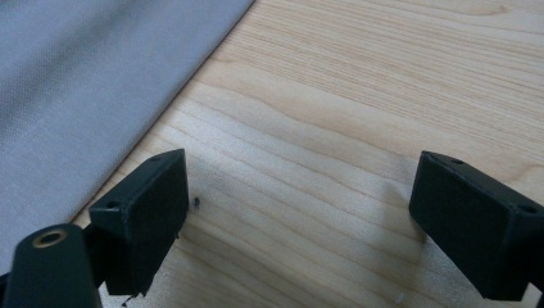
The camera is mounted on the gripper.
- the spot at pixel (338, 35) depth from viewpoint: 14.3 cm
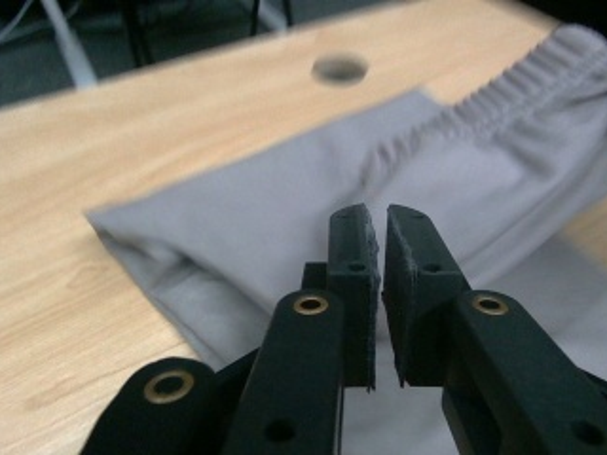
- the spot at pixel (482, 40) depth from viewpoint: 38.3 cm
